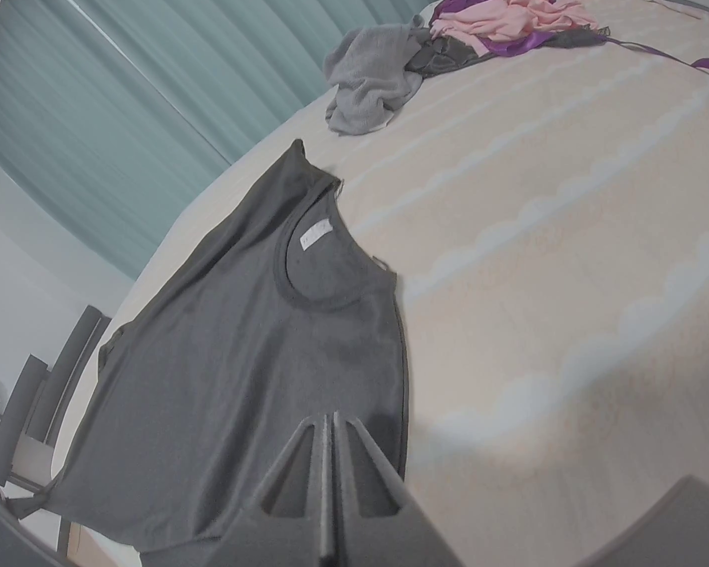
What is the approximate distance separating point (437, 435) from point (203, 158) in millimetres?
1848

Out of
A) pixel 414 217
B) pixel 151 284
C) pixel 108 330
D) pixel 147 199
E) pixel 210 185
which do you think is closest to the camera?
pixel 414 217

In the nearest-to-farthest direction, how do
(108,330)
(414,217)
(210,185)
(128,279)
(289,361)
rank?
1. (289,361)
2. (414,217)
3. (108,330)
4. (210,185)
5. (128,279)

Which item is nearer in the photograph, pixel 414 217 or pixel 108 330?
pixel 414 217

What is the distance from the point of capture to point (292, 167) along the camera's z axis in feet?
0.845

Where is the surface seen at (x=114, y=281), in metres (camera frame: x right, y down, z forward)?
(-2.205, -0.020, 1.785)

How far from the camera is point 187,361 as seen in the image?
21.4 cm

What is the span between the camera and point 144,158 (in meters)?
1.283

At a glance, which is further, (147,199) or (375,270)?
(147,199)

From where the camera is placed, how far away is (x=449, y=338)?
0.112 m

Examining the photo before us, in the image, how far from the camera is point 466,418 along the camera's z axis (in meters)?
0.089

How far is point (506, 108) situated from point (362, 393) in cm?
26.6

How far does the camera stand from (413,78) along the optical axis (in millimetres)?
356

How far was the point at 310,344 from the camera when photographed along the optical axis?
0.495 ft

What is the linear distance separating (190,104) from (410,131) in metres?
1.601

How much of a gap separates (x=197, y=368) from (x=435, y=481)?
20.7cm

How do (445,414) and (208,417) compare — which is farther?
(208,417)

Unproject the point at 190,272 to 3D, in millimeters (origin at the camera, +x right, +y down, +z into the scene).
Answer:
(-233, -16, 323)

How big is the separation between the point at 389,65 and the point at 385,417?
1.474 ft

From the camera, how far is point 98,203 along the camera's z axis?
4.594ft

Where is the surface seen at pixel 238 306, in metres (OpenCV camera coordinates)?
(-0.104, 0.021, 0.219)

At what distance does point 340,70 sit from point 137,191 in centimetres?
194.6

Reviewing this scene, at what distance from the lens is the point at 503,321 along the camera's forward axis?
0.103 meters
